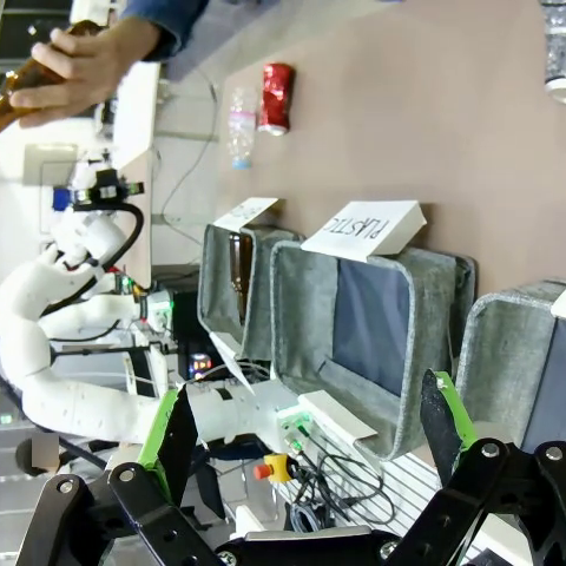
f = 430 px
How wide should I open the fingers to get around the red can, in mm? Reply in plain English. The width across the red can works out to 51 millimeters.
How far away from the viewer does the red can sit, in mm? Reply in plain English. The estimated depth of the red can from the camera is 698 millimeters.
